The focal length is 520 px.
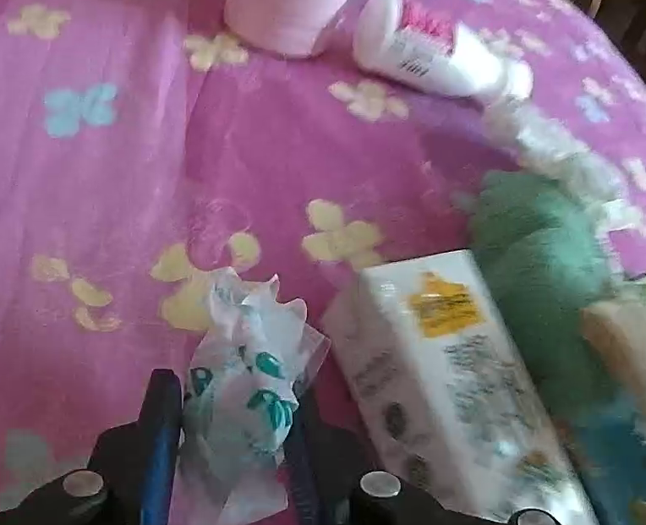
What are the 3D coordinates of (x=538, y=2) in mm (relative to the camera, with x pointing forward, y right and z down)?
(573, 291, -328)

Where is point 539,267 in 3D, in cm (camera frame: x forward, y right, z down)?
(17.3, 7.7, 0.2)

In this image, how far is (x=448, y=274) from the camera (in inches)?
6.58

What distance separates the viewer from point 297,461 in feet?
0.295

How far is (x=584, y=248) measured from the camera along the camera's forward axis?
0.658 feet

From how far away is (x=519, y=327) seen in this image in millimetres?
168

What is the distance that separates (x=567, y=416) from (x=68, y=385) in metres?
0.161

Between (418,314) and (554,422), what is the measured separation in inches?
2.53

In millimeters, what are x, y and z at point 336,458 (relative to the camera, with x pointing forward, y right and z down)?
(87, 3, 34)

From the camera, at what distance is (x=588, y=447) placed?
0.150 metres

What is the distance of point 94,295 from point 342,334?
3.28 inches

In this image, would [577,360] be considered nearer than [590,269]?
Yes

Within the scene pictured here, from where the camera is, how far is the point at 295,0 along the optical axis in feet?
0.830

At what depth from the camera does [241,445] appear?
0.094 meters

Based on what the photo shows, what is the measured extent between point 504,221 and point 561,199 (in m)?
0.041

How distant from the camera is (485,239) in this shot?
0.209 meters

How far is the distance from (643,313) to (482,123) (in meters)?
0.192

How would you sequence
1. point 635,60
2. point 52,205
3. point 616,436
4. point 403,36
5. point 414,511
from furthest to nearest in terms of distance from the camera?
point 635,60, point 403,36, point 52,205, point 616,436, point 414,511

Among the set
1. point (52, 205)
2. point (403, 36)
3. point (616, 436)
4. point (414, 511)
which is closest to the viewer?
point (414, 511)

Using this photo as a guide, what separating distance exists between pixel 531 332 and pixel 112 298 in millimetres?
141

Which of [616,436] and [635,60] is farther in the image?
[635,60]

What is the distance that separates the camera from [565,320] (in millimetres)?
158

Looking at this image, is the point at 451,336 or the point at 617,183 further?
the point at 617,183
